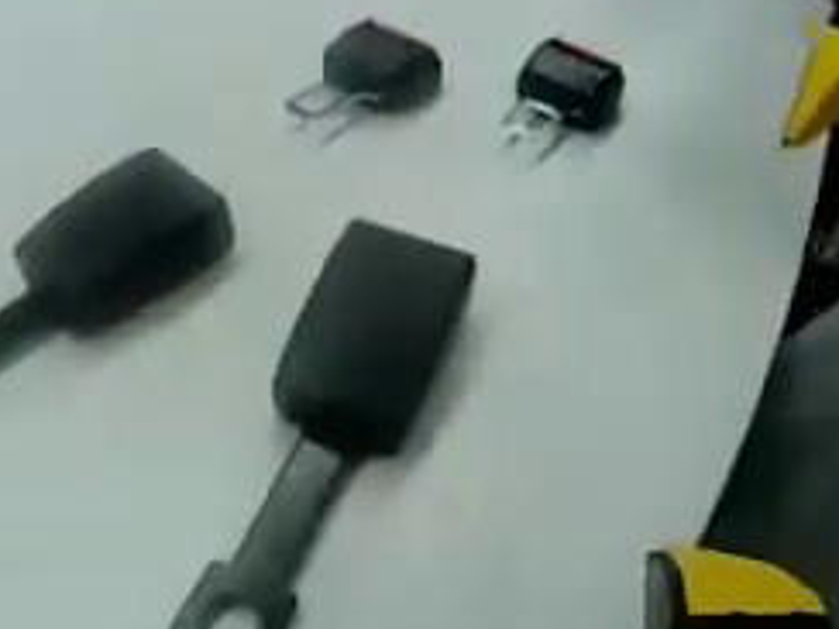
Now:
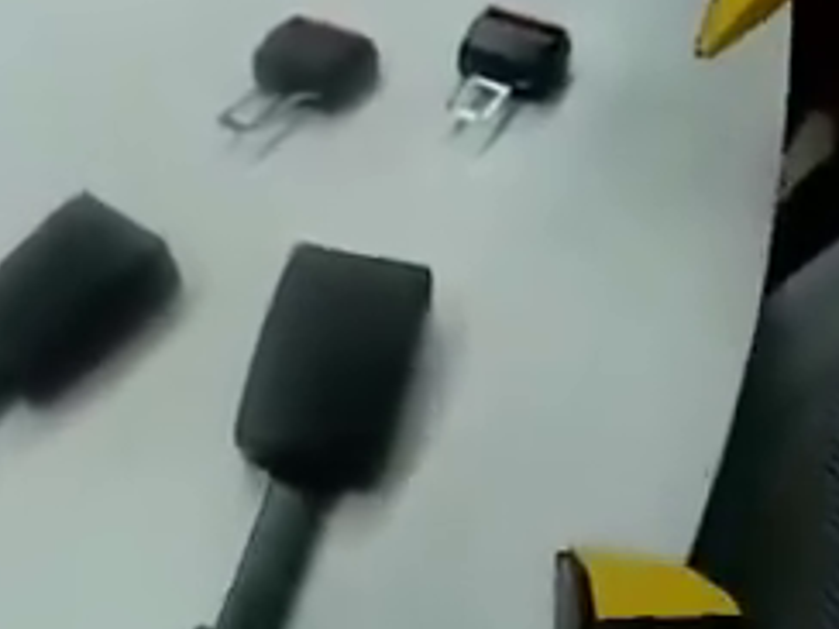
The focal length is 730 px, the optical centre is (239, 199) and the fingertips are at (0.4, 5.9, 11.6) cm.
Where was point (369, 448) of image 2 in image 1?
[399, 417]
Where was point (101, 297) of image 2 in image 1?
[156, 244]
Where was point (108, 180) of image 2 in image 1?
[175, 141]
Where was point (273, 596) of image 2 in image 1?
[290, 543]
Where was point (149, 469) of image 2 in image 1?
[180, 409]
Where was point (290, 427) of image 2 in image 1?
[326, 387]
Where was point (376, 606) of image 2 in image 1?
[393, 563]
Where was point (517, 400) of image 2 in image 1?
[542, 391]
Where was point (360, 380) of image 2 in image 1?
[398, 351]
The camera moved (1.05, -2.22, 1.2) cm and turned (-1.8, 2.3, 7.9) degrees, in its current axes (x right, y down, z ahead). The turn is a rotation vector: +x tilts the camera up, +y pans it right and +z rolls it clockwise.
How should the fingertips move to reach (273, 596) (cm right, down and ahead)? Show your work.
Same point in image 1: (290, 543)
Lens distortion: too large to triangulate
Estimated depth ~ 18.5 cm
Right of the camera ~ 0.9 cm
Down from the camera ~ 11.2 cm
Offset = (right, down, depth) - fingertips = (0.9, 11.2, 18.5) - (0.4, 5.9, 11.6) = (0.5, 5.3, 6.9) cm
If I closed now, would that point be between the fingertips? no
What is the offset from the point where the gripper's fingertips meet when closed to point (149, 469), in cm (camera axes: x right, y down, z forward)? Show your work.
Same point in image 1: (180, 409)
Lens distortion: too large to triangulate
Estimated depth ~ 22.4 cm
Right of the camera ~ -2.9 cm
Down from the camera ~ 8.7 cm
Offset = (right, down, depth) - fingertips = (-2.9, 8.7, 22.4) - (0.4, 5.9, 11.6) = (-3.3, 2.8, 10.8) cm
If I closed now, would that point be between the fingertips? no
